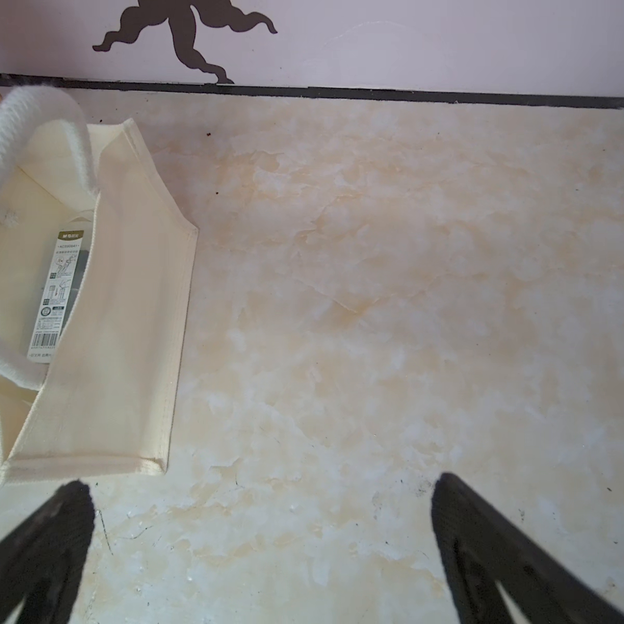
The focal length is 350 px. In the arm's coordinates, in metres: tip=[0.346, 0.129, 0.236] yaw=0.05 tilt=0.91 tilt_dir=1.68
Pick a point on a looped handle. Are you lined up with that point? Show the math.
Looped handle: pixel (29, 107)
Where the gripper would land if lowered vertically: (287, 489)
Error right in the picture ≈ -0.081 m
Error up in the picture ≈ 0.114 m
Picture right, in the arm's axes = (cos(yaw), sin(yaw)) = (cos(0.05), sin(0.05)) = (0.999, 0.050)
Picture up, in the arm's axes = (-sin(yaw), cos(yaw)) = (-0.050, 0.999)
Move = error right × picture right + error up × picture up = -0.081 × (0.999, 0.050) + 0.114 × (-0.050, 0.999) = (-0.087, 0.110) m
New position = tip + move = (0.346, 0.129) + (-0.087, 0.110) = (0.259, 0.239) m
Length of the move = √((-0.087)² + 0.110²) = 0.140 m
Lined up (within 0.02 m)? 0.140 ≥ 0.02, so no
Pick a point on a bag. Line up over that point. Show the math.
Bag: pixel (75, 417)
Where the gripper would land if lowered vertically: (287, 489)
Error right in the picture ≈ -0.130 m
Error up in the picture ≈ 0.039 m
Picture right, in the arm's axes = (cos(yaw), sin(yaw)) = (cos(0.05), sin(0.05)) = (0.999, 0.050)
Picture up, in the arm's axes = (-sin(yaw), cos(yaw)) = (-0.050, 0.999)
Move = error right × picture right + error up × picture up = -0.130 × (0.999, 0.050) + 0.039 × (-0.050, 0.999) = (-0.132, 0.032) m
New position = tip + move = (0.346, 0.129) + (-0.132, 0.032) = (0.214, 0.161) m
Length of the move = √((-0.132)² + 0.032²) = 0.136 m
Lined up already (within 0.02 m)? 0.136 ≥ 0.02, so no
